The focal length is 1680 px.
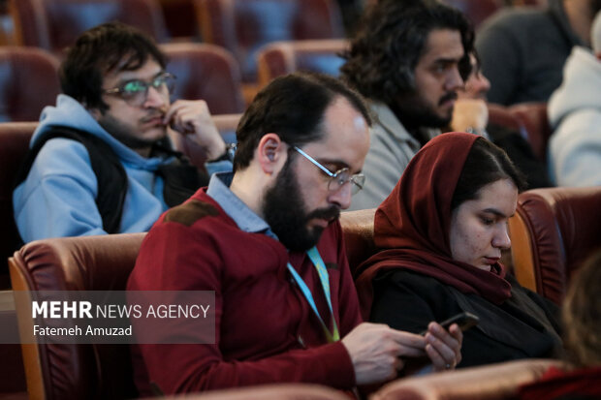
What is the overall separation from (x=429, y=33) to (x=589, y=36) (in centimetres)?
245

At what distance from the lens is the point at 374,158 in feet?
15.5

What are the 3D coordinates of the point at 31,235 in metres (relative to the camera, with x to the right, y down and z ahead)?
(-0.66, 0.09, 4.08)

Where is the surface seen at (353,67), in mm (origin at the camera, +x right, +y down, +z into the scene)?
(169, -425, 5359)

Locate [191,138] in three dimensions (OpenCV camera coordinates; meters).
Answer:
(-0.32, -0.18, 4.86)

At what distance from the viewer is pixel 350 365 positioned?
8.92 feet

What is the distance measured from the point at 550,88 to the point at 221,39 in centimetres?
162

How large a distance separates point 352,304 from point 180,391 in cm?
74

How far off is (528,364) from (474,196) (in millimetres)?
1249

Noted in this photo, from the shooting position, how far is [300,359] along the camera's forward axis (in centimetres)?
268

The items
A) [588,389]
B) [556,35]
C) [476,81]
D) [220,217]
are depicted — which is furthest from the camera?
[556,35]

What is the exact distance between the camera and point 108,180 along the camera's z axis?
14.1 feet

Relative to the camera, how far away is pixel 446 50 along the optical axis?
16.5ft

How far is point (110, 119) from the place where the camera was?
4609 mm

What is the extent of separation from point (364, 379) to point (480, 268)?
83 cm

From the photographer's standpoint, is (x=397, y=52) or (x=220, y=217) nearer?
(x=220, y=217)

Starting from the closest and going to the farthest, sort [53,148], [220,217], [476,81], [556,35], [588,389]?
[588,389]
[220,217]
[53,148]
[476,81]
[556,35]

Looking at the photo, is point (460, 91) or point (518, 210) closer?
point (518, 210)

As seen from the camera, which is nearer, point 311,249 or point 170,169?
point 311,249

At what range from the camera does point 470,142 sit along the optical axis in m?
3.51

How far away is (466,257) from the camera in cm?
352

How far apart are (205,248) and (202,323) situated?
153mm

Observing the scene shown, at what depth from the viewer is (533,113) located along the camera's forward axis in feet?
20.7
